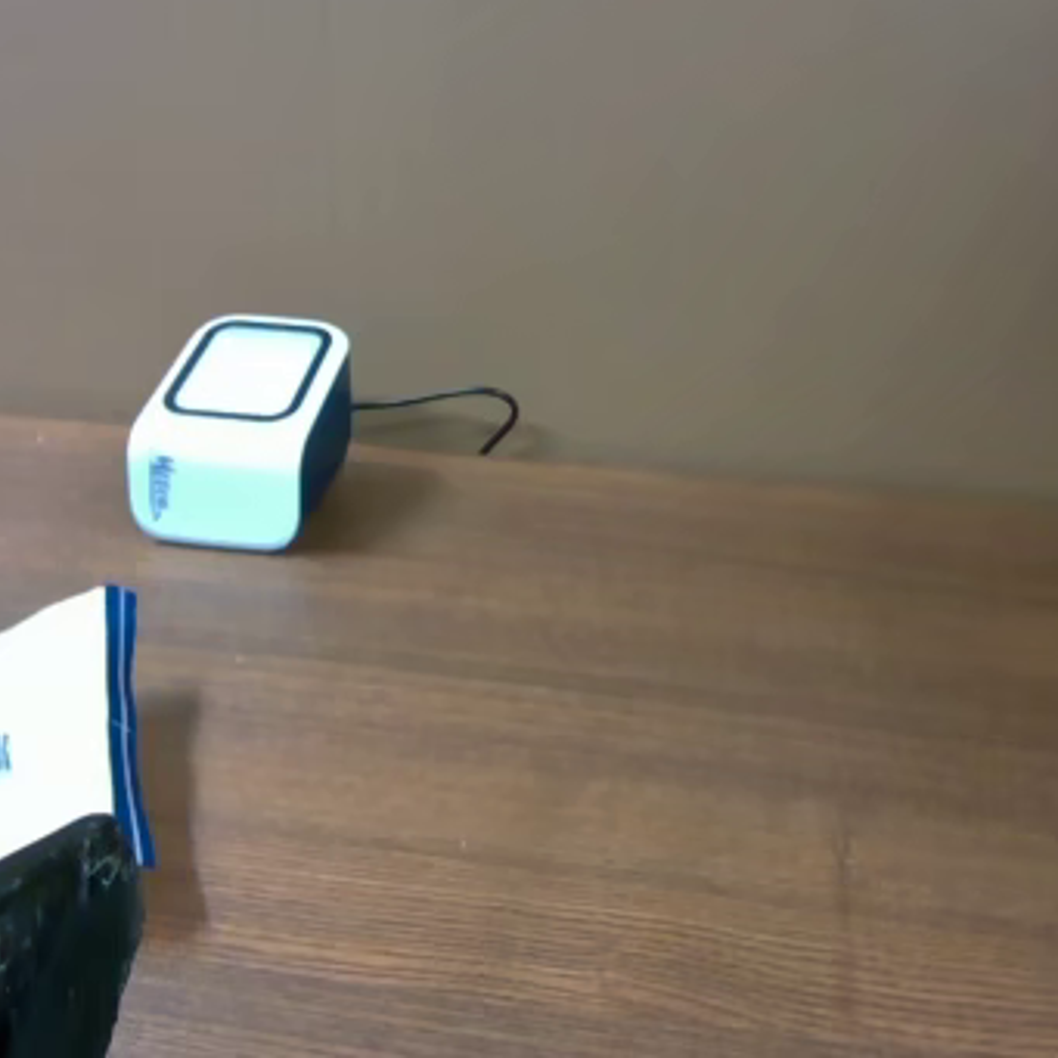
Is the white barcode scanner narrow enough to fit between fingers with a 0.05 meters opening? (yes/no)
=> No.
Which horizontal direction should the white barcode scanner be moved so that it is in the centre of the image, not off to one side?
=> right
